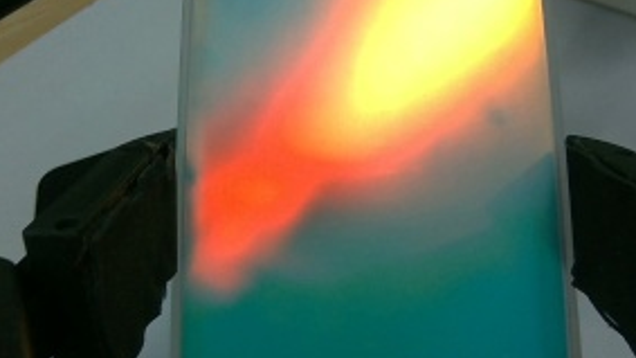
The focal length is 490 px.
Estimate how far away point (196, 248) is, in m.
0.08
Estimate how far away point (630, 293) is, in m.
0.07
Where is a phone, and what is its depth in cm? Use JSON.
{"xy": [374, 298], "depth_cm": 7.8}
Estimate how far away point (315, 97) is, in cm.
8.2
